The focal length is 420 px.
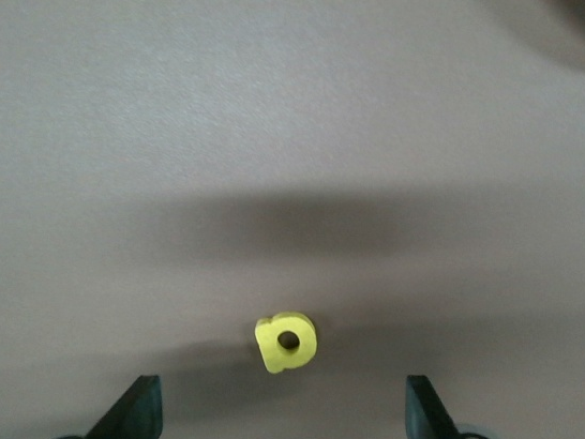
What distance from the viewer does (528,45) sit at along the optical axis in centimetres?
17.4

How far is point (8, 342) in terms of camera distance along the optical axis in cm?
18.8

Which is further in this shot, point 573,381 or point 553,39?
point 573,381

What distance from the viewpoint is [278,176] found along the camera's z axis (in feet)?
0.590

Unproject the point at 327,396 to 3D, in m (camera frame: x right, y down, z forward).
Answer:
(0.017, 0.084, 0.195)

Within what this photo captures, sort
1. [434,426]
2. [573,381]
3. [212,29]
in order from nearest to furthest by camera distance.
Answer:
[434,426] < [212,29] < [573,381]

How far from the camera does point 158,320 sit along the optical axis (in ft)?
0.616

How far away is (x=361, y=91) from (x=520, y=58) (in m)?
0.070

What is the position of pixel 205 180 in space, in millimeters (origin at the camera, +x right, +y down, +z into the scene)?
(-37, -17, 180)

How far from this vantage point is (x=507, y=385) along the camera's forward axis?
19.6 cm

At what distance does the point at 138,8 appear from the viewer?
170 millimetres

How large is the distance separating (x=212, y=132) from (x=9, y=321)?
0.123 metres

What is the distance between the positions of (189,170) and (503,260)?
147 millimetres

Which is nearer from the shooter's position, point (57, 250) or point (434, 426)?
point (434, 426)

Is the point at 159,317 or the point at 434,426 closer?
the point at 434,426

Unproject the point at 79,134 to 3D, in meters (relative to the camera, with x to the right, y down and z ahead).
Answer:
(-0.088, -0.035, 0.176)

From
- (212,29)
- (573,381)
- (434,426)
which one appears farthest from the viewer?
(573,381)

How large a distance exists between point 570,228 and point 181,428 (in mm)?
204

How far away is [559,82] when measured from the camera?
176mm

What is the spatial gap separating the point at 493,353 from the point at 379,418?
6.3cm

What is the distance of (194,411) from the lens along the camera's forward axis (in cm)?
19.4

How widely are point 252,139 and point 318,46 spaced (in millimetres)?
47

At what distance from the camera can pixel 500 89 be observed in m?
0.176
